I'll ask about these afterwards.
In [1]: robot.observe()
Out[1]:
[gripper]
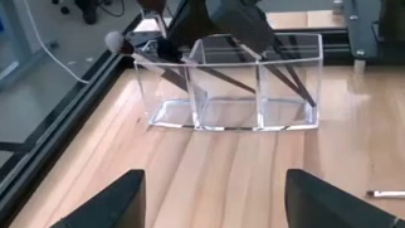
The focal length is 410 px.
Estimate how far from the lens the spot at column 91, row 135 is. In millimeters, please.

452

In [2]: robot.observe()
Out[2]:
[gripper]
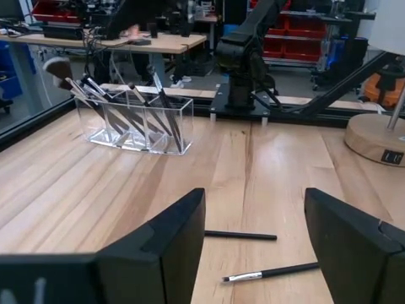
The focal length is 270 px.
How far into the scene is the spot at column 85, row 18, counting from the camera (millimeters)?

2222

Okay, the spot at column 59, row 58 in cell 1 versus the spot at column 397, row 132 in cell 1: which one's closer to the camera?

spot at column 397, row 132 in cell 1

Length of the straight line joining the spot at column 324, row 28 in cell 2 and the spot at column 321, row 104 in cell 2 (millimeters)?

3546

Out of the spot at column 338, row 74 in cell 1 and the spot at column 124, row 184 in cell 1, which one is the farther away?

spot at column 338, row 74 in cell 1

